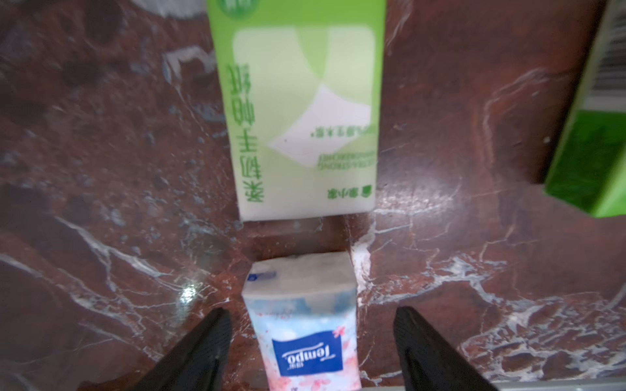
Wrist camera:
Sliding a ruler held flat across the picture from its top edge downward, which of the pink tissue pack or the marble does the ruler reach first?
the marble
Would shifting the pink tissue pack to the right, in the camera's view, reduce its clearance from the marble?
no
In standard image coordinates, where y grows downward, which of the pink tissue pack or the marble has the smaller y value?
the marble
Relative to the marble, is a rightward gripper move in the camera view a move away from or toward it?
away from
